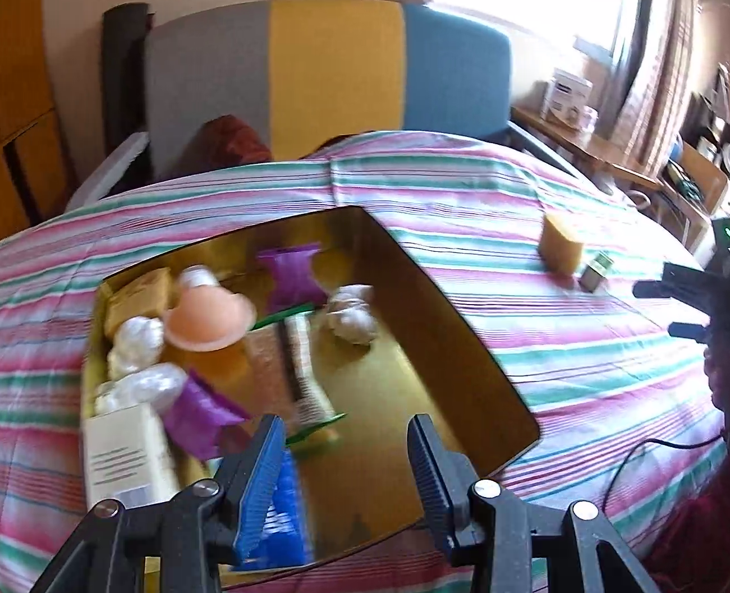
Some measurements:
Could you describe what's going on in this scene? An open, gold-coloured box holding an assortment of small items sits on a striped cloth, with dark gripper fingers in the foreground. Two small objects lie on the cloth outside the box. Behind it is a backrest with colour-blocked panels, and a wooden side table stands near a curtained window.
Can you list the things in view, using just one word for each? Box, packets, cloth, grippers, backrest, table, curtain
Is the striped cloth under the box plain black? No, it's multicoloured with stripes.
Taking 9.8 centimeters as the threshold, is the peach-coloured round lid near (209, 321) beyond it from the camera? yes
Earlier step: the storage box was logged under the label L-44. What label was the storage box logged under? The storage box was logged under the label L-44.
